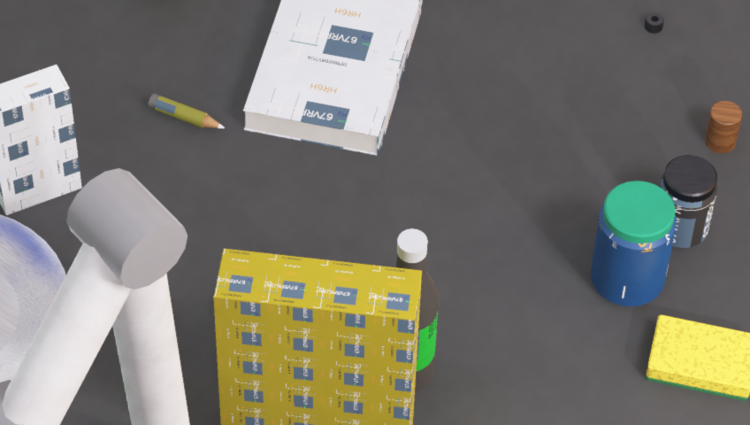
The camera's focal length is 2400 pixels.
Q1. How far does the camera sit from the surface at (x=716, y=351)?
a: 0.5m b: 0.8m c: 1.5m d: 2.6m
A1. d

Q2. What's the straight distance from the gear at (x=654, y=22) over to the jar at (x=633, y=243)?
a: 1.3m b: 0.4m c: 0.9m d: 0.6m
A2. b

Q3. Please tell me the depth of the cylinder at (x=723, y=127) as seen from the camera.
a: 1.3m b: 2.7m
A3. b

